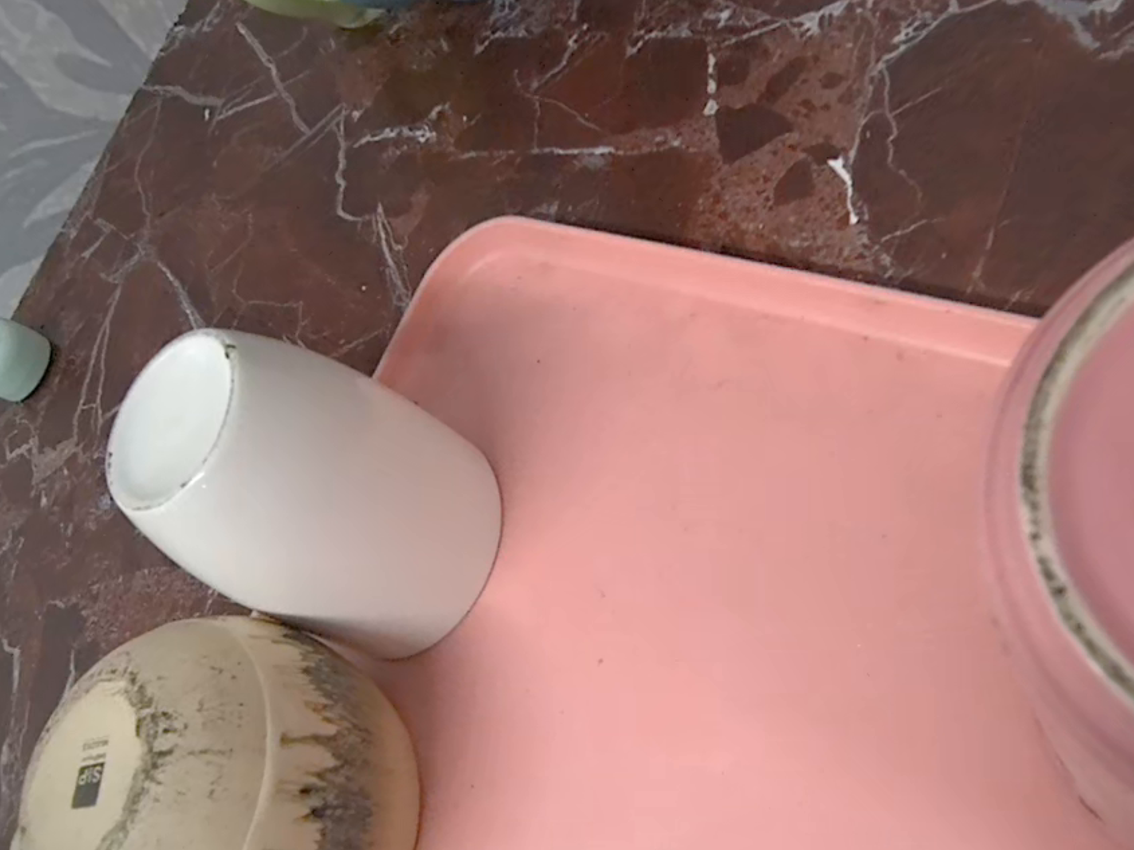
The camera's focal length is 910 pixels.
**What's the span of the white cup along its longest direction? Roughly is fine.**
About 12 cm

